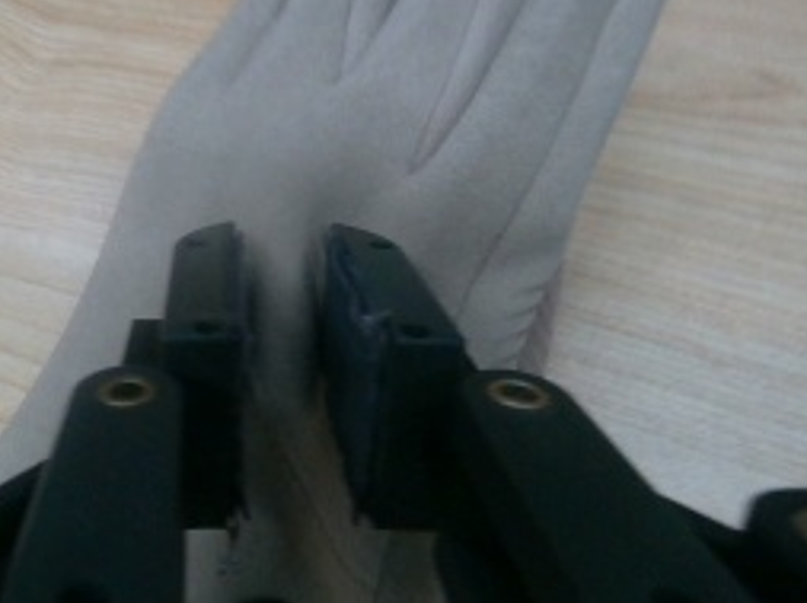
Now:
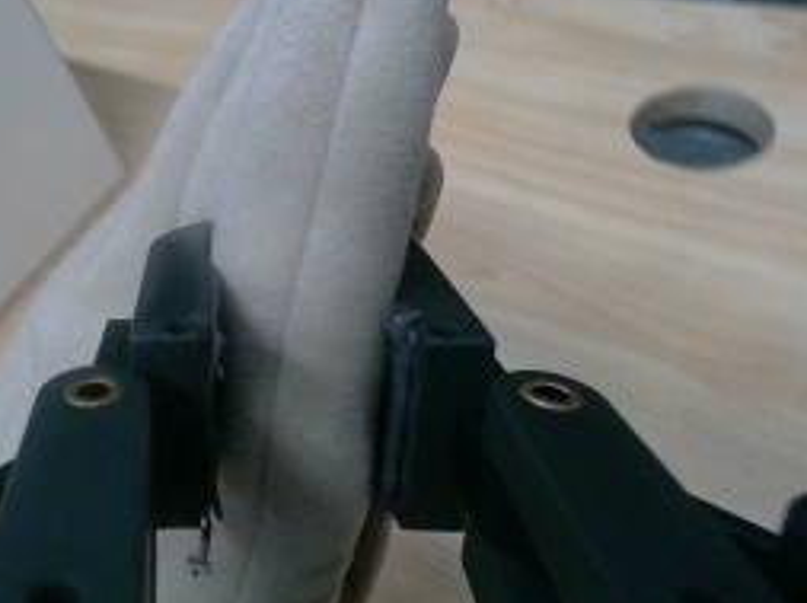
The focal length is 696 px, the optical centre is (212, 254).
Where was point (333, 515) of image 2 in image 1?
moved
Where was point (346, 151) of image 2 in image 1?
moved
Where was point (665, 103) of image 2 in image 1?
out of view
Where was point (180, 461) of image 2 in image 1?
on the gripper
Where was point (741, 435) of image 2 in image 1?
out of view
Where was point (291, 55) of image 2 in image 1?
moved
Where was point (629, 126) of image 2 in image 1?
out of view
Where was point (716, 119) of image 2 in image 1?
out of view
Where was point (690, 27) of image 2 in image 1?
out of view
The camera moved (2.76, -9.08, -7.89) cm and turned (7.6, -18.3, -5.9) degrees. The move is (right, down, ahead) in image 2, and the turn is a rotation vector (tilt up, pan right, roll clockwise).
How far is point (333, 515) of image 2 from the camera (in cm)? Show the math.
Match in image 1: it moved, so can't triangulate
Depth by eye ≈ 8.6 cm
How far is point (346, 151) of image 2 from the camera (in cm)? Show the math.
Match in image 1: it moved, so can't triangulate
Depth by eye ≈ 8.2 cm
